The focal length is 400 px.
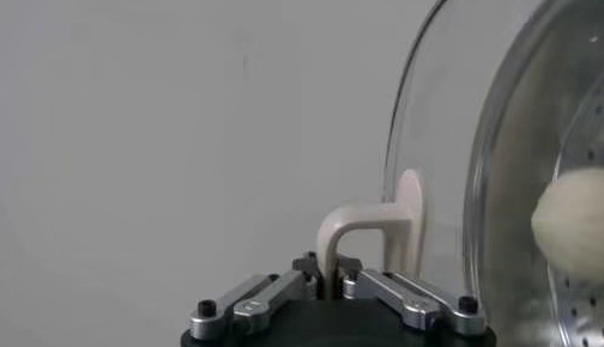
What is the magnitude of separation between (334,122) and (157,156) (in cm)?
25.3

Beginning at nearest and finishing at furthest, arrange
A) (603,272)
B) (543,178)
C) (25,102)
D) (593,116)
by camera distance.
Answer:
1. (603,272)
2. (593,116)
3. (543,178)
4. (25,102)

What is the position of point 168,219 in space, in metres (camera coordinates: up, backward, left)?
(-0.065, -0.559, 0.189)

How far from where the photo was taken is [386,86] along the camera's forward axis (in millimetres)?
531

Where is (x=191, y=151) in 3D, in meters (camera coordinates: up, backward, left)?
(0.031, -0.549, 0.154)

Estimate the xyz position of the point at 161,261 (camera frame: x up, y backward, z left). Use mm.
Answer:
(-126, -565, 201)

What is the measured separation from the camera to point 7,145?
576 mm

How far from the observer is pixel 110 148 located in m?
0.561

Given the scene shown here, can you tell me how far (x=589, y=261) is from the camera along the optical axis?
0.250 m

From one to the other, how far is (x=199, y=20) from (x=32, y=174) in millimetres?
331

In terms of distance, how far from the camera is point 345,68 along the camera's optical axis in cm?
53.0

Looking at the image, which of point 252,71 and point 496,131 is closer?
point 496,131

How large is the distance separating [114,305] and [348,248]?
35.2 cm

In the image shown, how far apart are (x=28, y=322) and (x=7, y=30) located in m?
0.432

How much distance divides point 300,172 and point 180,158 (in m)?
0.169

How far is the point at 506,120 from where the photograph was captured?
0.313 m

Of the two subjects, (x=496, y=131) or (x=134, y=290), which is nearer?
(x=496, y=131)

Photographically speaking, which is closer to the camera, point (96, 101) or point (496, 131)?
point (496, 131)

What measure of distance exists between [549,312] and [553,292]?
0.016m

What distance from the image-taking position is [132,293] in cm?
57.2

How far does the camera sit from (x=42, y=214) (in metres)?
0.576

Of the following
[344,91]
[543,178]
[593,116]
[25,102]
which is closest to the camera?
[593,116]

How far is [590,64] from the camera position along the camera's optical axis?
0.274 m
